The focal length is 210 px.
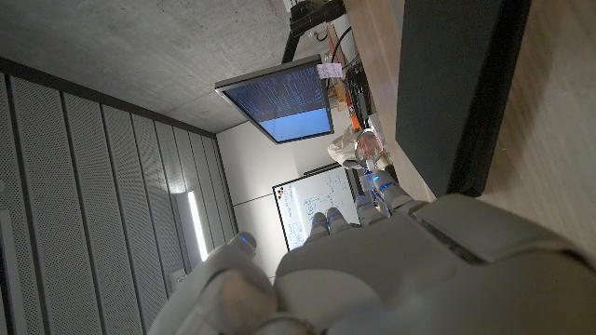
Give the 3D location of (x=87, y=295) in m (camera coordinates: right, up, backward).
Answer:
(-1.076, -0.549, -1.048)

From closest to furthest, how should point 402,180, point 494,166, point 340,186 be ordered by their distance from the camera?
point 494,166
point 402,180
point 340,186

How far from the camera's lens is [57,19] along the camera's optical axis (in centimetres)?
90.2

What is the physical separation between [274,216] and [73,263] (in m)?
1.571

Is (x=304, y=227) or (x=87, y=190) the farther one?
(x=304, y=227)

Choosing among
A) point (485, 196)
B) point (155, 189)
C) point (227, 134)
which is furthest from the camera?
point (227, 134)

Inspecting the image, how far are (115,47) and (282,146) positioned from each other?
1515 mm

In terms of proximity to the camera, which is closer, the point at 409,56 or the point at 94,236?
the point at 409,56

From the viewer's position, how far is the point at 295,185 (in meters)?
2.063

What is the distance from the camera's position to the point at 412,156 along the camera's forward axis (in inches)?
10.07

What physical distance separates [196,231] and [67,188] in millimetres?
811

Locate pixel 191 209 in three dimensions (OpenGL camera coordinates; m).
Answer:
(-0.905, -0.247, -1.735)

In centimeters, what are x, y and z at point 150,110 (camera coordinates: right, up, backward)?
(-125.9, 52.7, -174.9)

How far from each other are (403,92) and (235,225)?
2.454m

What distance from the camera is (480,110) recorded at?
158 mm

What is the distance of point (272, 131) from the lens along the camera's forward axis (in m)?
1.107

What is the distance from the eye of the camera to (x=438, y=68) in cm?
17.5

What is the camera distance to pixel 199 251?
5.547ft

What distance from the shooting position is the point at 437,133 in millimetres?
193

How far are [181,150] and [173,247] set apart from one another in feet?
2.740

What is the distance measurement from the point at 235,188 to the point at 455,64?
2.507m

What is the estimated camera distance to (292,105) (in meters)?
0.870

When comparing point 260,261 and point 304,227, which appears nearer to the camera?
point 304,227
